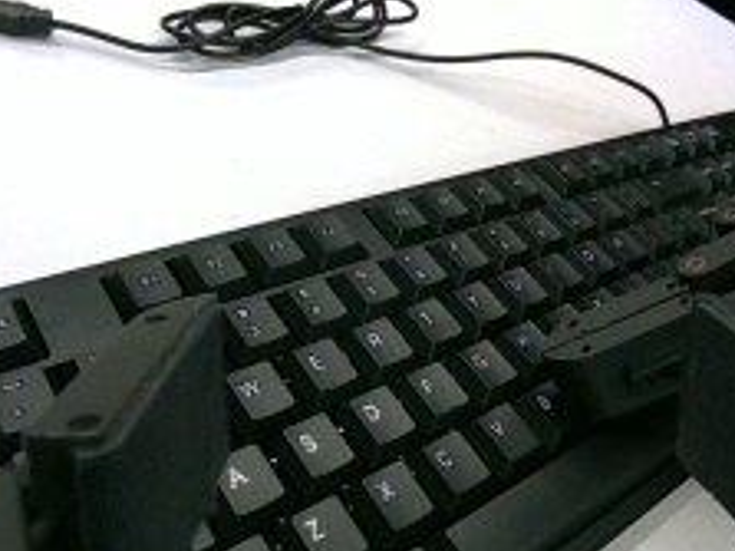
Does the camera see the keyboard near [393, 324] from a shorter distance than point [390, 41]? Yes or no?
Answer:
Yes.
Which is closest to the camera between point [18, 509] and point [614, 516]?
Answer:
Point [18, 509].
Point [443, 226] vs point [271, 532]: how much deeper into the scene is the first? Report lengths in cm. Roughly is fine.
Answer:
~8 cm.
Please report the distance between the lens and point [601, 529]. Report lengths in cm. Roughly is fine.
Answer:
~17 cm.
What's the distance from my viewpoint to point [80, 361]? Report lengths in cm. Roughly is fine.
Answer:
~16 cm.
